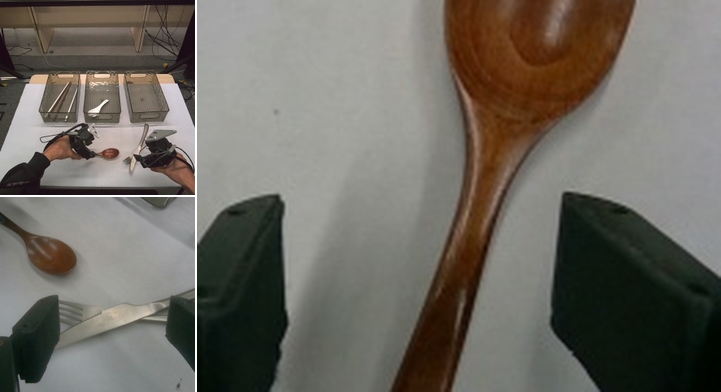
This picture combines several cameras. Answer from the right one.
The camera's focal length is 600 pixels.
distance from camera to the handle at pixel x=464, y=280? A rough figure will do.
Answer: The depth is 13 centimetres.
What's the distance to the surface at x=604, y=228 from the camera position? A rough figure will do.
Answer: 9 centimetres or so.
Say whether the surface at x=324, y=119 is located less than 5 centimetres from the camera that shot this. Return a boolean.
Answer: false
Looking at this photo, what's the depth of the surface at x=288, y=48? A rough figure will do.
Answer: 14 centimetres or so.
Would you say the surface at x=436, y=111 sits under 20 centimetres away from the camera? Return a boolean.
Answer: true
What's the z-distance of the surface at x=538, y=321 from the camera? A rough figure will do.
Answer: Close to 14 centimetres.
